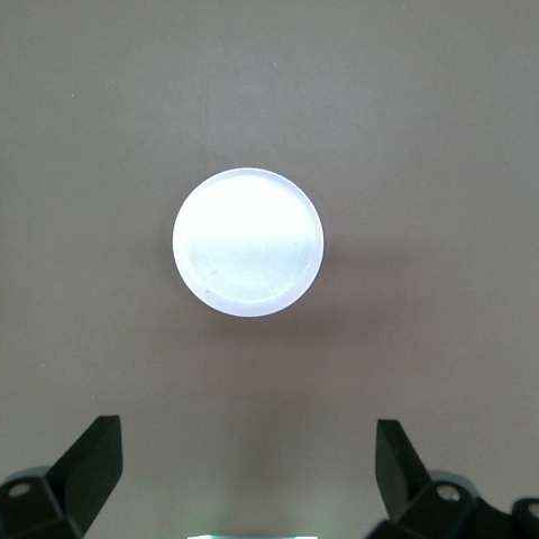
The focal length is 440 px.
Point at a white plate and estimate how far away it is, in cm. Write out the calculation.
Pixel: (247, 241)
Edge pixels: (194, 189), (302, 296)
Size in the image = √((302 − 194)² + (296 − 189)²) = 152 px
Real size ≈ 18.7 cm
Depth = focal length × real size / size in the image = 440 × 18.7 / 152 = 54.1 cm
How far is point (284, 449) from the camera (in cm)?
61.8
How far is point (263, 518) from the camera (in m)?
0.643
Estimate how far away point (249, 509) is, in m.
0.639
